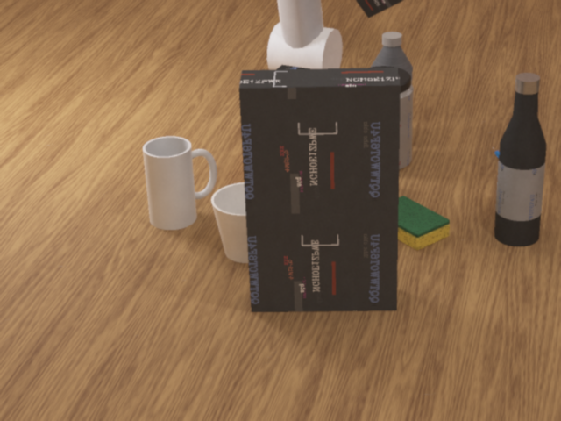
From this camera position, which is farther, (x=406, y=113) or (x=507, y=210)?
(x=406, y=113)

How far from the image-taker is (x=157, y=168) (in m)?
1.62

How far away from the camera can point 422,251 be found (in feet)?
5.22

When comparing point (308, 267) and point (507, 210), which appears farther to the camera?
point (507, 210)

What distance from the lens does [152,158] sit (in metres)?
1.62

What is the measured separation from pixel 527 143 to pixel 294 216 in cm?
33.2

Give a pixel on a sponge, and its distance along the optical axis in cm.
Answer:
(420,224), 160.0 cm

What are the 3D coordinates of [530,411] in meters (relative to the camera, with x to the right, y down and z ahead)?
(0.270, 0.217, 1.290)

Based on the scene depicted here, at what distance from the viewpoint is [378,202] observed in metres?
1.40

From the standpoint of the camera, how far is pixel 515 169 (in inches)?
60.58

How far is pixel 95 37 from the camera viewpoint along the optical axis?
234.0 cm

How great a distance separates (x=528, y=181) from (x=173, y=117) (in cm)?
68.1

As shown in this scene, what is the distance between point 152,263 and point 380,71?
1.413 feet

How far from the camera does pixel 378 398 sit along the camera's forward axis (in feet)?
4.33

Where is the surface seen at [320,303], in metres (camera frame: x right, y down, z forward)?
(0.049, 0.113, 1.466)

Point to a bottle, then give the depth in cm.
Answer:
[521, 168], 153.6 cm

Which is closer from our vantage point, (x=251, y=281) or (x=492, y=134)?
(x=251, y=281)

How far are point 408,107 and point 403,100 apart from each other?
0.066 ft

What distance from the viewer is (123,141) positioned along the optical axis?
6.298 ft
